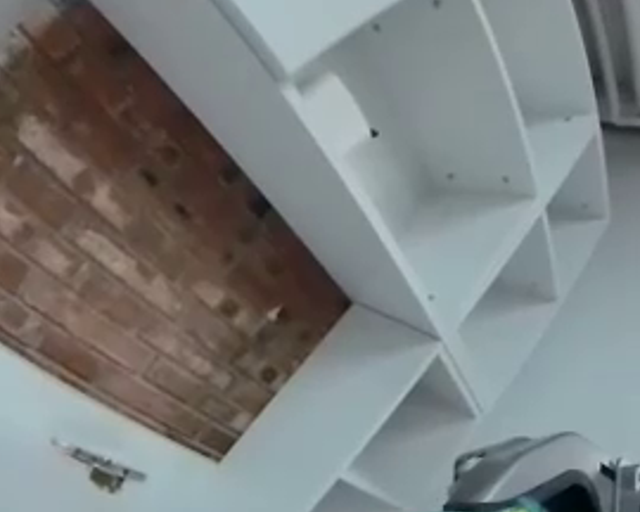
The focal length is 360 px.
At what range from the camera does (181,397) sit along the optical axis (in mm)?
628

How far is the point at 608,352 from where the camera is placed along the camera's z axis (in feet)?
2.495

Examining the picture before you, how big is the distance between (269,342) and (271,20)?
0.569 m

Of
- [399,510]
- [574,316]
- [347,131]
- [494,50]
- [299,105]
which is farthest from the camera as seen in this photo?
[574,316]

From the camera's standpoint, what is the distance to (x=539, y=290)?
0.755 m

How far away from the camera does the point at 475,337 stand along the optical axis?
2.577 feet

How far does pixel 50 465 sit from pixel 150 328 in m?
0.275

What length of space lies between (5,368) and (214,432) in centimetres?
42.4

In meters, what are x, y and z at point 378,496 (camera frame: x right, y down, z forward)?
(0.102, 0.415, 0.524)

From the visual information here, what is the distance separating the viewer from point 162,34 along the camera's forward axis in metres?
0.382

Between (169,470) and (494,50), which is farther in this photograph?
(169,470)

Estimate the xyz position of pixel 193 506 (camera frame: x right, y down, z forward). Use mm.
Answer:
(-243, 446, 531)

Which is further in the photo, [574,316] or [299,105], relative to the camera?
[574,316]

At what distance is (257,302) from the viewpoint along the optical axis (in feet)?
2.258

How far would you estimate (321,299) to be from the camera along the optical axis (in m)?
0.769

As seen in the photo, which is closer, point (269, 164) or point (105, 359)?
point (269, 164)

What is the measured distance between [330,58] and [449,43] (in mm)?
192

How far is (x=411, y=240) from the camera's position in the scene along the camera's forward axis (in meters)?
0.706

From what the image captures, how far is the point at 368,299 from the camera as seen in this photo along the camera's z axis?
63.5cm

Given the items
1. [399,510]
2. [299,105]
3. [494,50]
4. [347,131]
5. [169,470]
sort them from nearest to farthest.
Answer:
1. [299,105]
2. [347,131]
3. [494,50]
4. [169,470]
5. [399,510]

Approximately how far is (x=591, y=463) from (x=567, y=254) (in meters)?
0.842

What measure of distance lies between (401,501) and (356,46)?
863mm

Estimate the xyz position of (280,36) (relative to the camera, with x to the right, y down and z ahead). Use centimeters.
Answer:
(-3.3, -18.9, 30.0)
